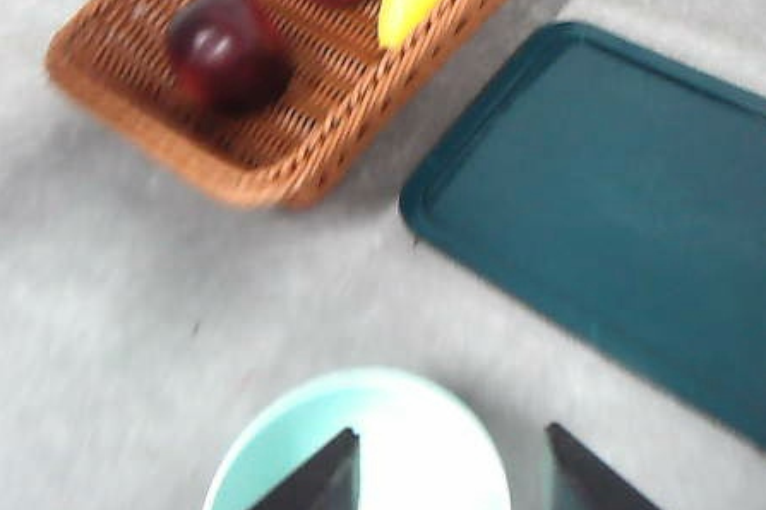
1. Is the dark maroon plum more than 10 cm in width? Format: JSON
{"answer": false}
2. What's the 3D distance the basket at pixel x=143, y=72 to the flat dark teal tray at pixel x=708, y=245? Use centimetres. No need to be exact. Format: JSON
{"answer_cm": 34}
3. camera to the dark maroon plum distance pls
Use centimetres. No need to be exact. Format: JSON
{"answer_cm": 41}
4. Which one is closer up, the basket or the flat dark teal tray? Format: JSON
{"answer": "flat dark teal tray"}
